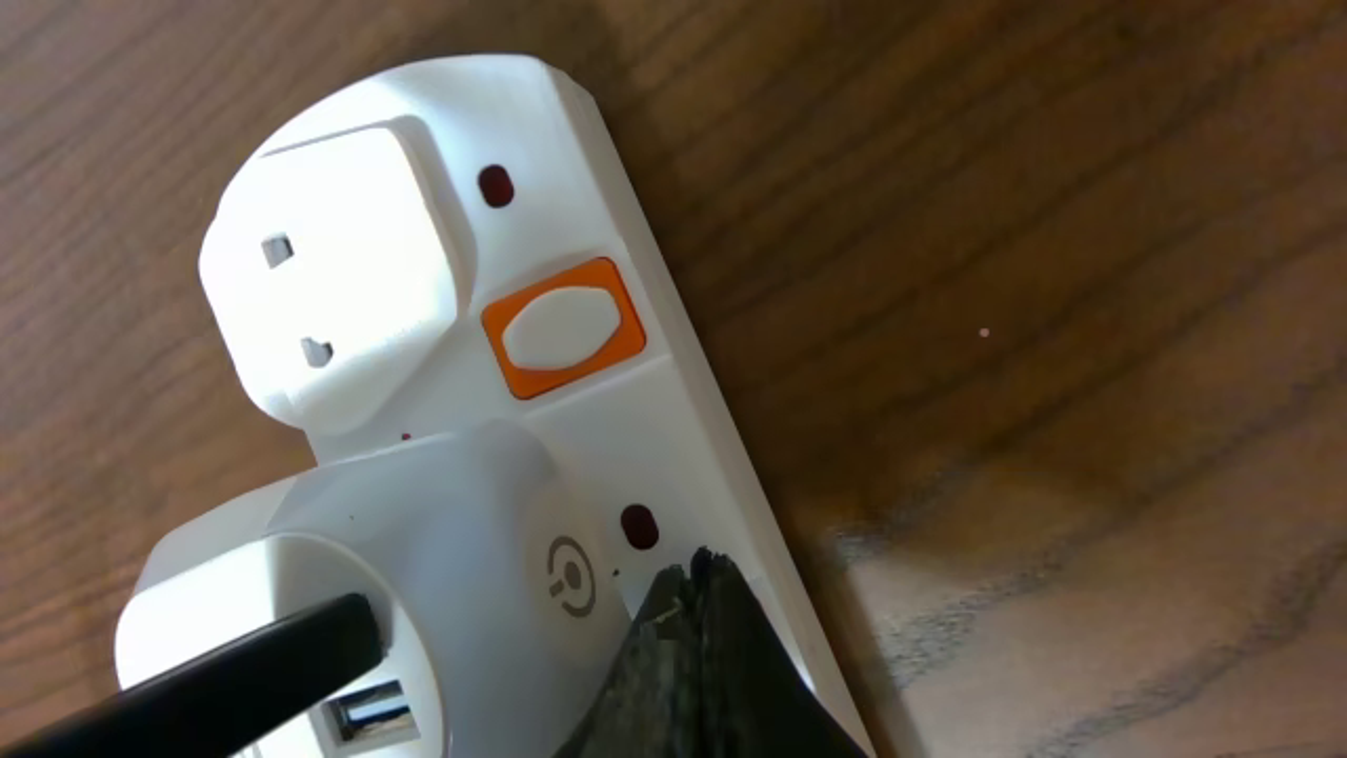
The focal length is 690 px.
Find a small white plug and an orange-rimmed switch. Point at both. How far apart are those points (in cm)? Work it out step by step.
Small white plug: at (329, 255), depth: about 10.7 cm
Orange-rimmed switch: at (563, 327), depth: about 10.2 cm
Gap in the image plane: about 4.0 cm
Depth gap = 10.7 - 10.2 = 0.5 cm
Straight-line distance = sqrt(gap in the image plane^2 + depth gap^2) = sqrt(4.0^2 + 0.5^2) = 4.0 cm
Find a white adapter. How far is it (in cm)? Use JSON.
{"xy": [443, 293], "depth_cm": 10.1}
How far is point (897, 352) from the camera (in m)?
0.108
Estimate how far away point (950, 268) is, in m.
0.105
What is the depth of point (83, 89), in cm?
16.1
